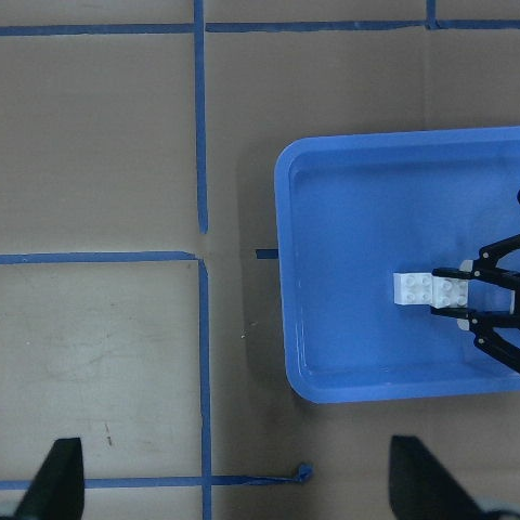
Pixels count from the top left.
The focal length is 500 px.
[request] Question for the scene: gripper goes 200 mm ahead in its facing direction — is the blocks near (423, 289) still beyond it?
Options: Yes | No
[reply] Yes
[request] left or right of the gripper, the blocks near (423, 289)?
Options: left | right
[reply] right
